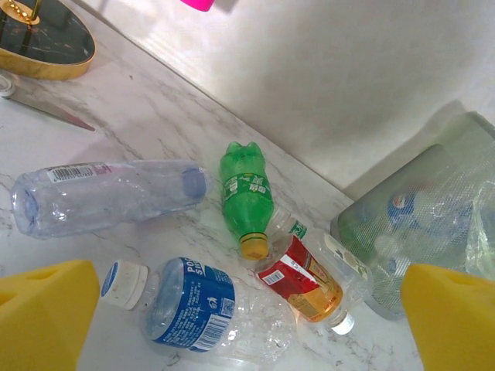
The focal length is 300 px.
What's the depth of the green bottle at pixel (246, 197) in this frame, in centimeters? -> 35.0 centimeters or so.
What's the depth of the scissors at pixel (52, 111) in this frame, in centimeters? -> 29.4 centimeters or so.
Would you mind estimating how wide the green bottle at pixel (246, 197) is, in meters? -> 0.059 meters
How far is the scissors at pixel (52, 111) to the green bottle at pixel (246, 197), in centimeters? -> About 21.7 centimeters, straight-line.
